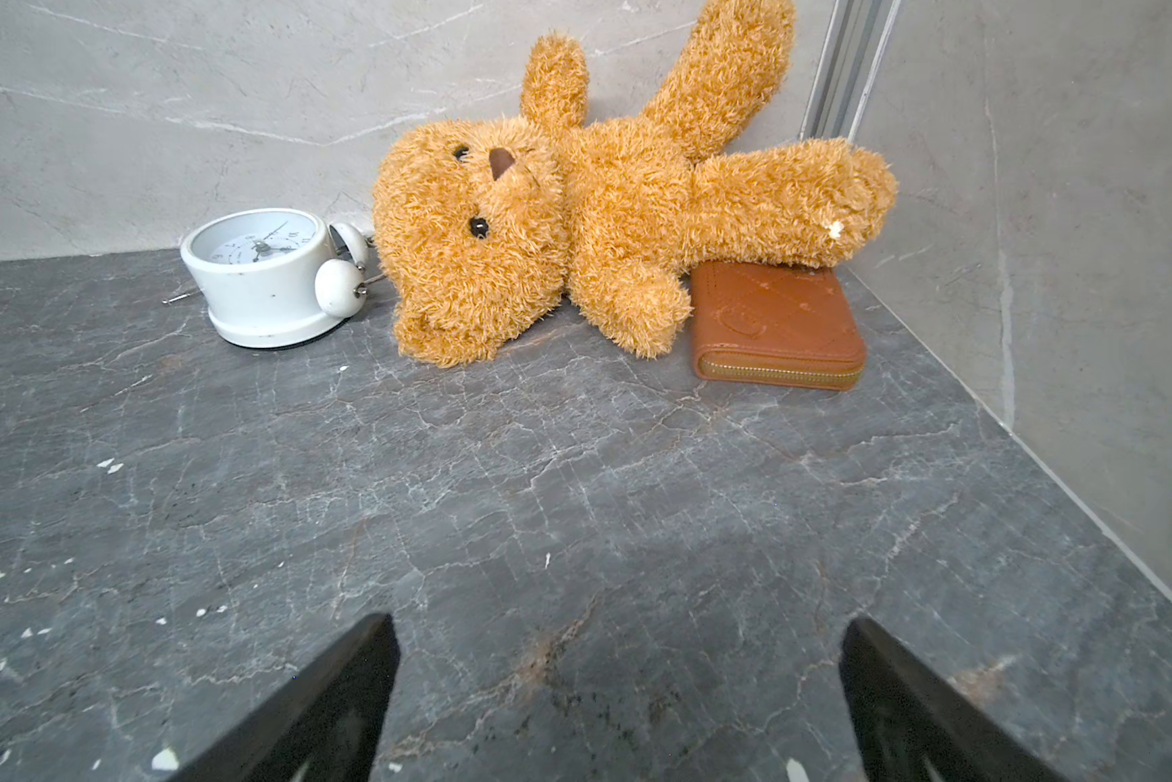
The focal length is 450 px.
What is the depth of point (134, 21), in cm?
29.6
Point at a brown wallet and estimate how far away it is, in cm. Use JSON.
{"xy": [777, 332], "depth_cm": 27.5}
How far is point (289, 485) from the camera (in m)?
0.221
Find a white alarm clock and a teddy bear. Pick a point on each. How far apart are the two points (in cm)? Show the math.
White alarm clock: at (272, 276), depth ≈ 25.7 cm
Teddy bear: at (538, 205), depth ≈ 25.0 cm
Offset in the image plane ≈ 15.6 cm
Depth offset = 25.7 - 25.0 = 0.7 cm
Total distance = √(offset in the image plane² + depth offset²) = √(15.6² + 0.7²) = 15.6 cm
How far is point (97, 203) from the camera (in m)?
0.340
